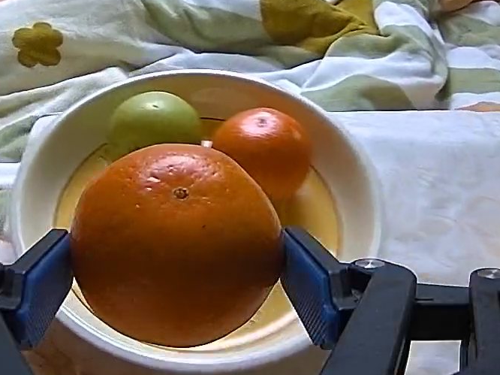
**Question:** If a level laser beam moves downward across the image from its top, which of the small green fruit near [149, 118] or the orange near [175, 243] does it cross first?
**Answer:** The small green fruit.

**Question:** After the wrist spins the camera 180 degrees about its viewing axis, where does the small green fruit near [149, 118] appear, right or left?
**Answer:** Right.

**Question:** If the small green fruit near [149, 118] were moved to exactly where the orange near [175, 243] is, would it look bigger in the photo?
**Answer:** Yes.

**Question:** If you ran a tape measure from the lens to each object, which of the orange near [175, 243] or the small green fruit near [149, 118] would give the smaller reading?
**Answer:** The orange.

